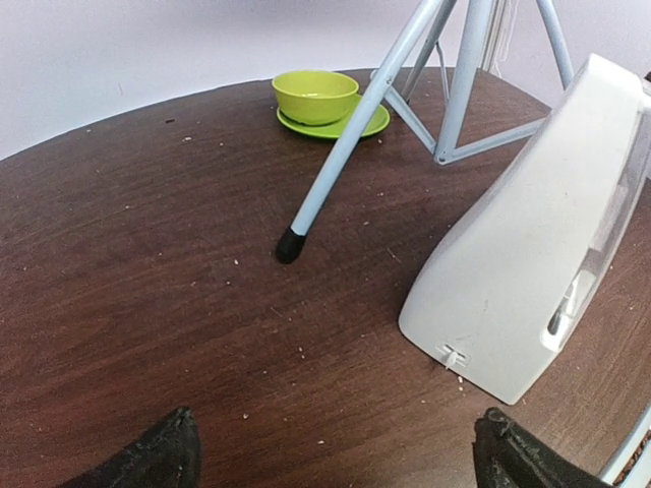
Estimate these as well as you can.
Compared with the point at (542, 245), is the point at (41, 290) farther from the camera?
Yep.

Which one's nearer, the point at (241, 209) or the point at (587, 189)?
The point at (587, 189).

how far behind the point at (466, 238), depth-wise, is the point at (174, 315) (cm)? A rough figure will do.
6 centimeters.

